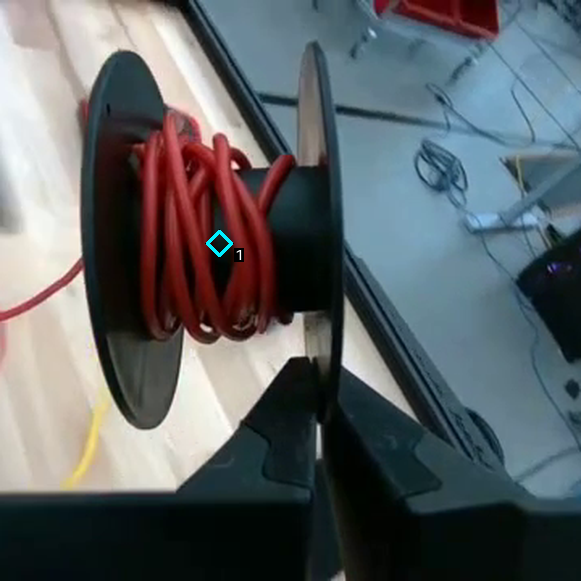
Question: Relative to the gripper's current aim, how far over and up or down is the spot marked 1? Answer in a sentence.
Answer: To point right at the spot marked 1, I need to shift 2 cm left and 3 cm up.

